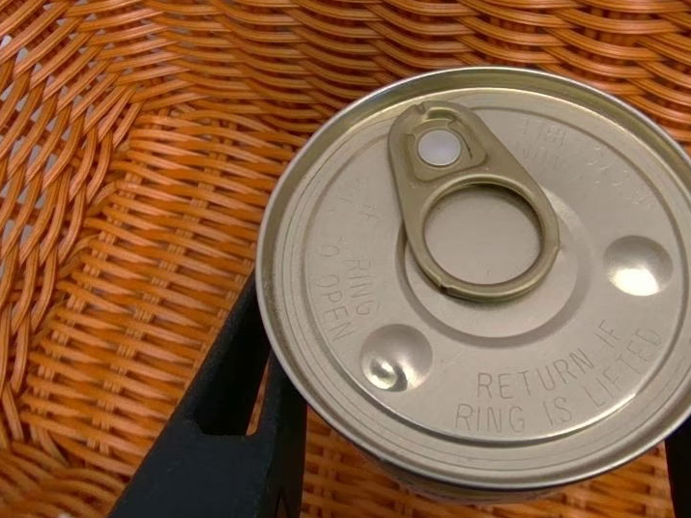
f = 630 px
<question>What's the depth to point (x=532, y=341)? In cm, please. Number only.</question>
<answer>8.0</answer>
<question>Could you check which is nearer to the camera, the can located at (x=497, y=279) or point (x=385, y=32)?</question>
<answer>can located at (x=497, y=279)</answer>
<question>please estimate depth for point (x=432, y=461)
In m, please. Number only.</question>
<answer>0.076</answer>
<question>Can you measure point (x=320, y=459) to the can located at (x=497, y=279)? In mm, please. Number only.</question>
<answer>127</answer>
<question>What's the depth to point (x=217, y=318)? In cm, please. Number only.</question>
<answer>20.9</answer>
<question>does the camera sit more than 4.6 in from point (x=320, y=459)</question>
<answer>Yes.</answer>
